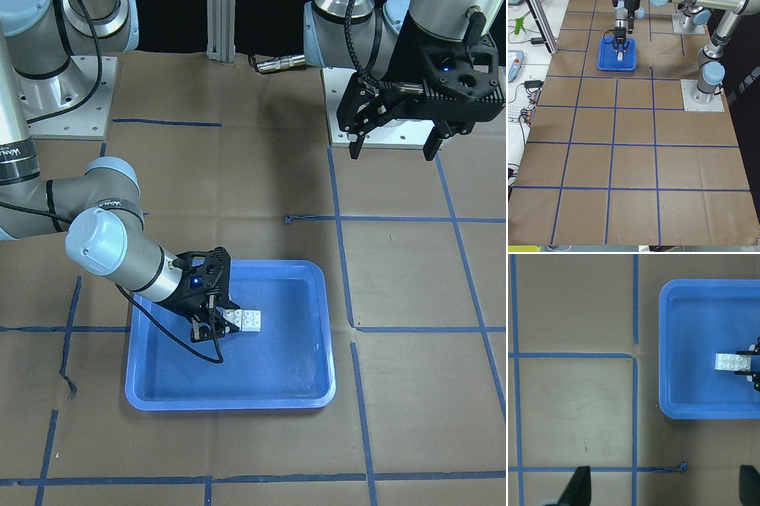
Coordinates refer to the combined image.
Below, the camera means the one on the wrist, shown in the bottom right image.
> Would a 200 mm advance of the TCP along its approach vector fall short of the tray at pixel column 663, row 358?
Yep.
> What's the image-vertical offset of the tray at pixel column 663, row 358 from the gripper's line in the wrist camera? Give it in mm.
65 mm up.
